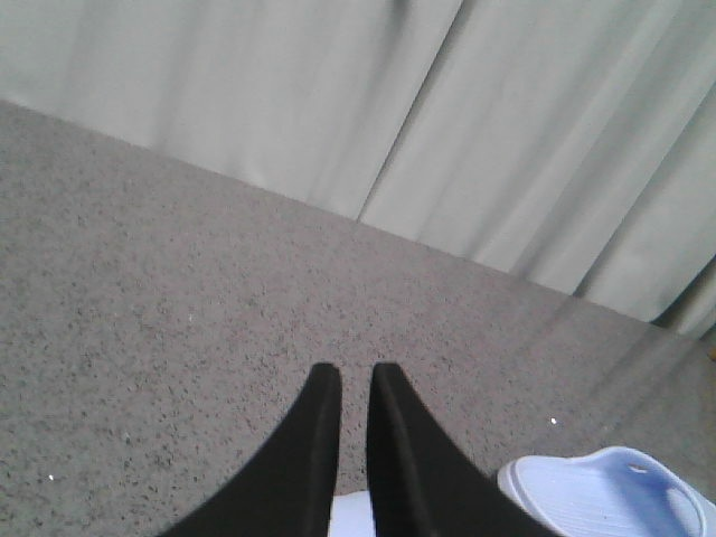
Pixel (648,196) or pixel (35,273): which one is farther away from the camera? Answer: pixel (648,196)
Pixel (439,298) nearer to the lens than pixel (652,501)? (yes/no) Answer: no
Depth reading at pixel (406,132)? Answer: approx. 66.5 cm
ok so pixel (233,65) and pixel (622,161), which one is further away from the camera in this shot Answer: pixel (622,161)
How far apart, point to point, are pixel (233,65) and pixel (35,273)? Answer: approx. 31.6 cm
